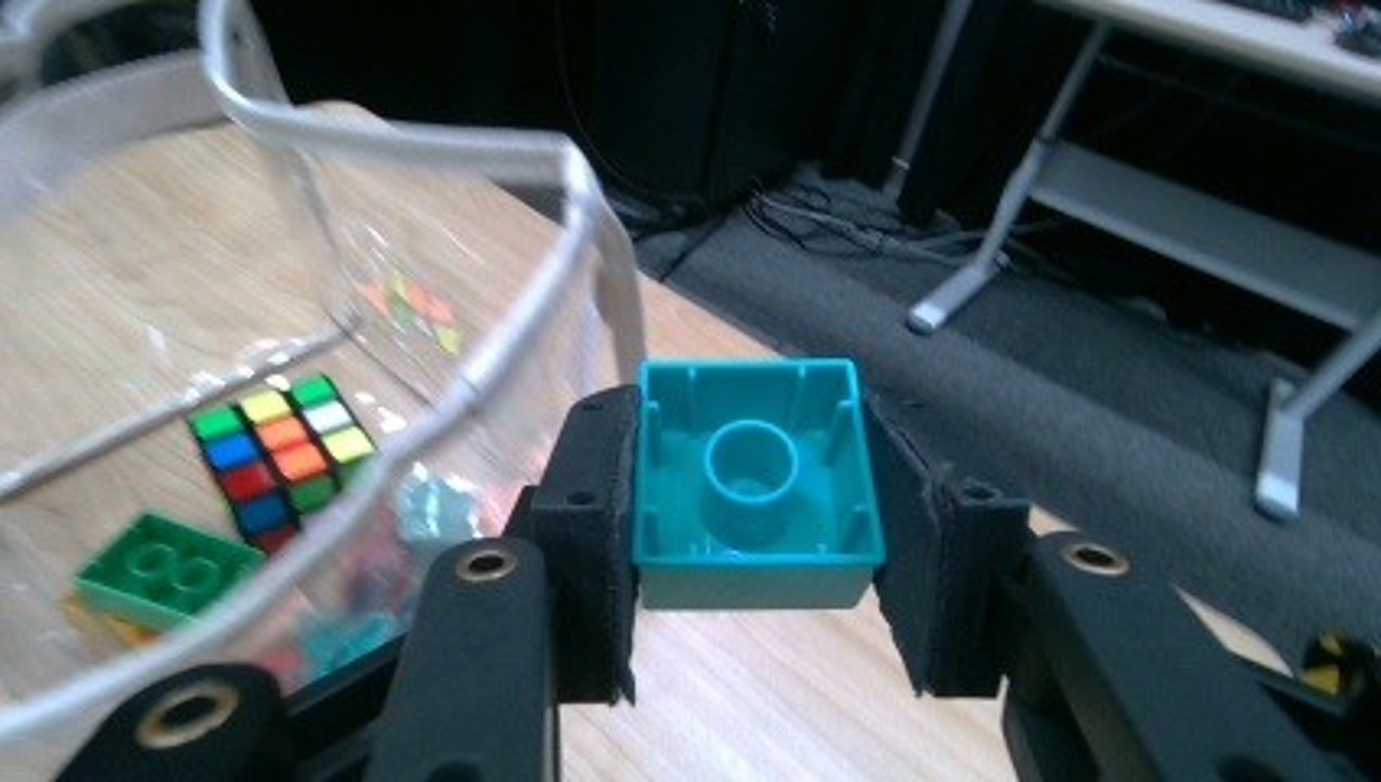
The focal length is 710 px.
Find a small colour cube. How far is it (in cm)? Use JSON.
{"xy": [281, 457], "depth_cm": 27.6}
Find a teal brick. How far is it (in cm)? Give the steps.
Position in the image: (750, 467)
Opposite edges: (758, 360), (758, 607)
Size in the image = 607 − 360 = 247 px
Physical size ≈ 3.2 cm
Depth = focal length × physical size ÷ size in the image = 710 × 3.2 ÷ 247 = 9.2 cm
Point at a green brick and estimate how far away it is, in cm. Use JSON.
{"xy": [167, 571], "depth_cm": 25.3}
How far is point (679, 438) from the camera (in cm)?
10.1
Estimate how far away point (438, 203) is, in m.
0.539
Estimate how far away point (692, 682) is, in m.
0.297
